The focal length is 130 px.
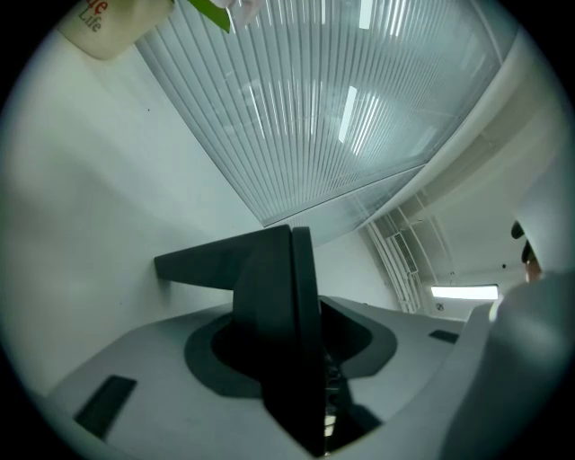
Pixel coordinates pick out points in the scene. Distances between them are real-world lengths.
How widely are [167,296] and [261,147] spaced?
412 millimetres

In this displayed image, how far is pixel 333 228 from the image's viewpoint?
1.628 m

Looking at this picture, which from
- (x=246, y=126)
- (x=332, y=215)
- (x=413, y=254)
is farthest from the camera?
(x=413, y=254)

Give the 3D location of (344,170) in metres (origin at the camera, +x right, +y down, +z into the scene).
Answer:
(0.281, -0.300, 0.610)

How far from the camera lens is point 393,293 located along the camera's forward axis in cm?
228.6

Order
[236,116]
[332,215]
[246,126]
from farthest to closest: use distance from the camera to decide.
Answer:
[332,215]
[246,126]
[236,116]

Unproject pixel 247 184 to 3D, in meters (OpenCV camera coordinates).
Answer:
(-0.150, -0.173, 0.482)

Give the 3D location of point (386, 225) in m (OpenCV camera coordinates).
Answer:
(2.095, -0.124, 2.503)

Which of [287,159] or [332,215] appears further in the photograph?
[332,215]

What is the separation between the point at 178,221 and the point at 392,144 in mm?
882

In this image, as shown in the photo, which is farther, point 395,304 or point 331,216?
point 395,304

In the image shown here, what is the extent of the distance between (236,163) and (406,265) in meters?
2.971

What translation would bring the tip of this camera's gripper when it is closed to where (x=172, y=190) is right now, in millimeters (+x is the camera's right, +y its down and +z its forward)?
(-177, -113, 52)

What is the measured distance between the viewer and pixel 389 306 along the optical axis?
2.237 meters

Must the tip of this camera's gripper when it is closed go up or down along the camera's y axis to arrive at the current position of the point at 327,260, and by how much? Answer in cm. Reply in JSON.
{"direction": "down", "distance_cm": 52.4}

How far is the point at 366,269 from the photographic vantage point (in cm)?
243.8

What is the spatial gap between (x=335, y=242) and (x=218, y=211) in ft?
8.371

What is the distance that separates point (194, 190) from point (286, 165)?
34.0cm

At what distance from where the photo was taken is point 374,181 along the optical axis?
0.807m

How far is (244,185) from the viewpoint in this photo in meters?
0.482

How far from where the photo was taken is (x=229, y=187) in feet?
1.290

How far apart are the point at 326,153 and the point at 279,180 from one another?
21.1cm

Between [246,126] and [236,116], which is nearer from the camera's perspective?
[236,116]

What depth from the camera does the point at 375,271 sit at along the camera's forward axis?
241.6cm

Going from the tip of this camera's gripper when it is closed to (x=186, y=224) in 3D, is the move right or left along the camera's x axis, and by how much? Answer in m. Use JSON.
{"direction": "left", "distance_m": 0.164}

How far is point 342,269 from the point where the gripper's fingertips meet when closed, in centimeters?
267.2

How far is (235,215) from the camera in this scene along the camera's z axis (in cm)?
41.1
